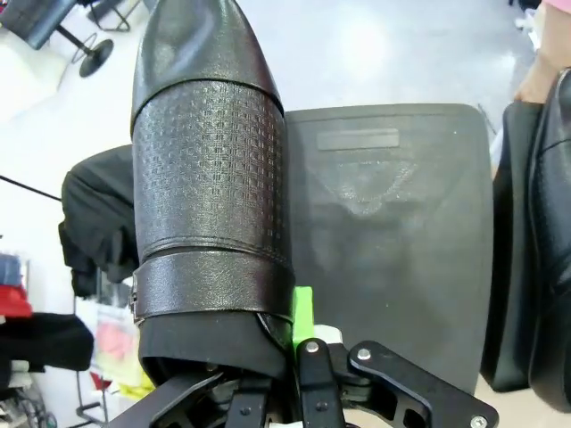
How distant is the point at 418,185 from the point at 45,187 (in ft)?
7.717

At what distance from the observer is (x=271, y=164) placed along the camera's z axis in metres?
0.123

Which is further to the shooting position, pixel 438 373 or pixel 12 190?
pixel 12 190

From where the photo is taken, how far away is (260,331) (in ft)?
0.331

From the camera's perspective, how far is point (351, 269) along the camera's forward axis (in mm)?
241

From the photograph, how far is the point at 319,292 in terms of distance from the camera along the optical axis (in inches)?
9.75

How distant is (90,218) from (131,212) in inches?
4.48

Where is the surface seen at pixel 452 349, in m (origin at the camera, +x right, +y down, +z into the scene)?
(0.134, 0.105, 0.224)

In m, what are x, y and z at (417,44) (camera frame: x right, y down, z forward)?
(0.595, -0.799, 1.247)

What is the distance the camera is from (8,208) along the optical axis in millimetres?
1992

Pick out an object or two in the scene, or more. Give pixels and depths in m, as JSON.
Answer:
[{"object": "stand", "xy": [393, 250], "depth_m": 0.233}]

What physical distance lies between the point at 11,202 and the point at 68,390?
1588mm

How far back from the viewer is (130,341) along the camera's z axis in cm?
117.0

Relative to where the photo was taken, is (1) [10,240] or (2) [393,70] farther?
(1) [10,240]

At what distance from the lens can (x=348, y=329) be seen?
24.3 centimetres

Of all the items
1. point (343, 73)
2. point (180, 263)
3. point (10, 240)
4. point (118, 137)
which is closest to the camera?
point (180, 263)

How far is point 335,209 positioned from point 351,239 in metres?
0.025

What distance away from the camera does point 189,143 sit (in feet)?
0.368
